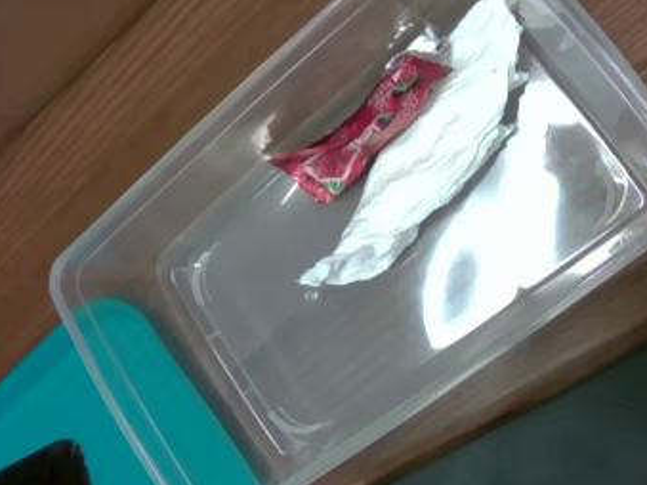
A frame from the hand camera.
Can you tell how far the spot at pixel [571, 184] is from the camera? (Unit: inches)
14.2
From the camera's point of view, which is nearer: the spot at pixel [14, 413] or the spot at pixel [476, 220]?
spot at pixel [476, 220]
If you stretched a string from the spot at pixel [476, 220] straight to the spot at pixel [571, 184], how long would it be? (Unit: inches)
2.4
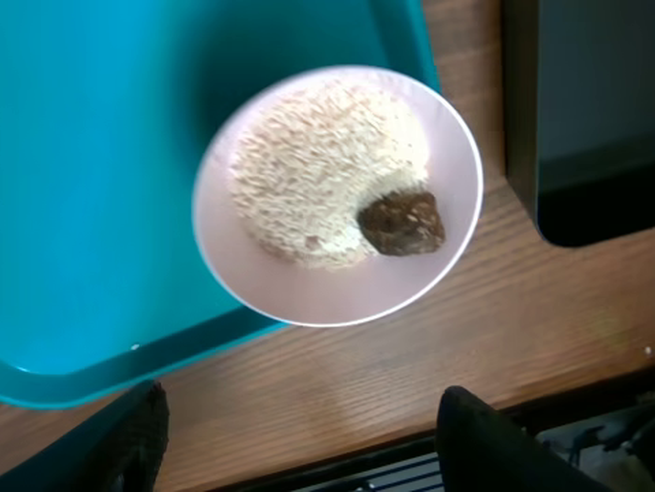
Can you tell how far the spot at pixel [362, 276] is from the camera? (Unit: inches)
9.1
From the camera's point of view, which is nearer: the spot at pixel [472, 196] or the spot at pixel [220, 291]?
spot at pixel [472, 196]
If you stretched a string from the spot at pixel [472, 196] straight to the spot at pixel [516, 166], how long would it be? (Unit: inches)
1.9
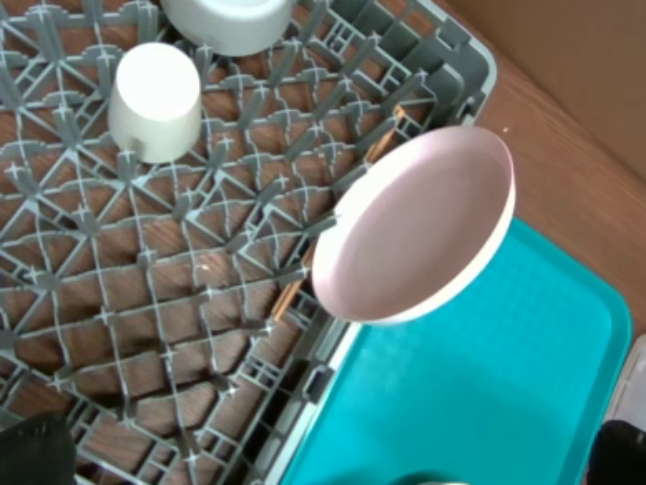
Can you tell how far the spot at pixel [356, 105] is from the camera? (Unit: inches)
21.3
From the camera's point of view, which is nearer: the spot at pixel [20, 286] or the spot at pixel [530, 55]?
spot at pixel [20, 286]
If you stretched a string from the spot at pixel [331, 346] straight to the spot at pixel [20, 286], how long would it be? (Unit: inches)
10.0
